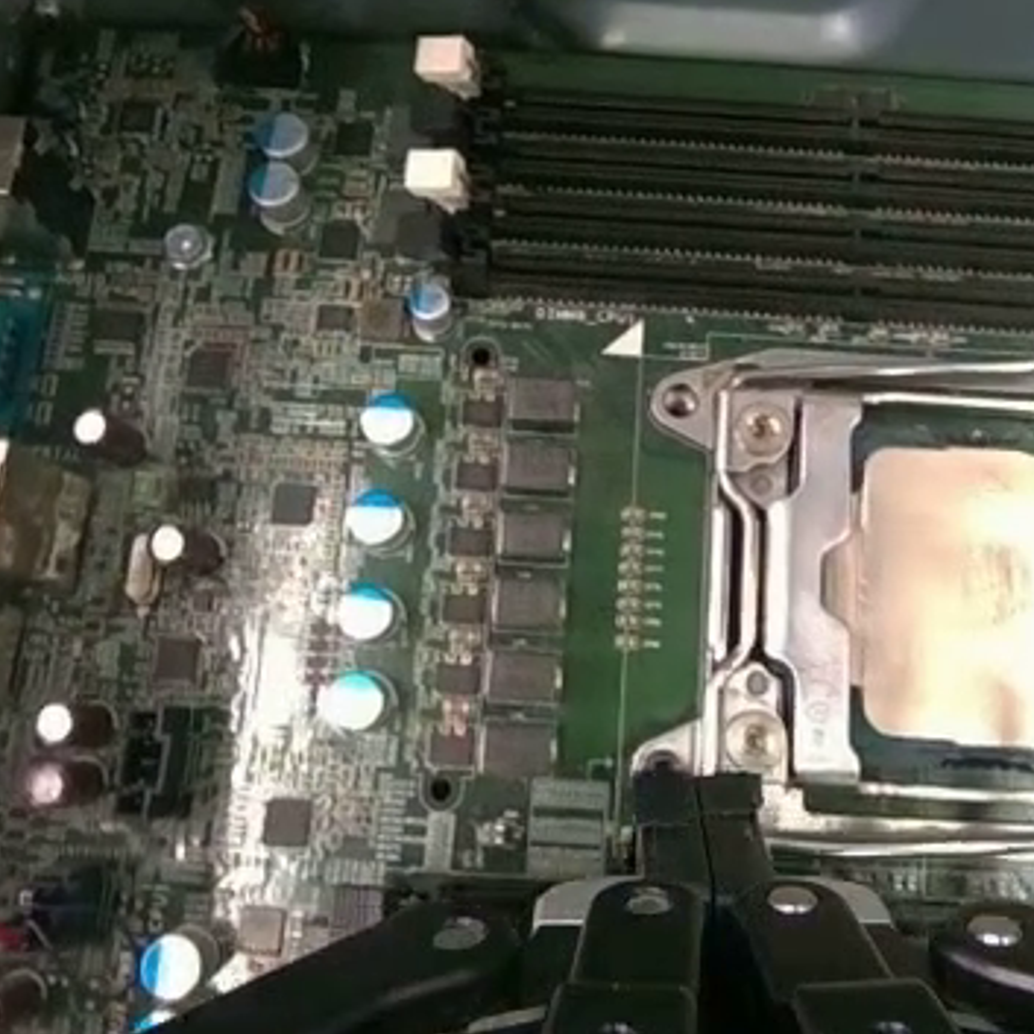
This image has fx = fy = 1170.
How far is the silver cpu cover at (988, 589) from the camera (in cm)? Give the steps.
Actual span ~ 7.4 cm
Edges: (979, 850), (996, 364)
Span in pixels = sqrt((996 - 979)**2 + (850 - 364)**2) = 486 px
Depth = focal length * actual span / span in pixels = 1170 * 7.4 / 486 = 17.8 cm
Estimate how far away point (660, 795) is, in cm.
15.3
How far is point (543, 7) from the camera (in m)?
0.197
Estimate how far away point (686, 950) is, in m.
0.102
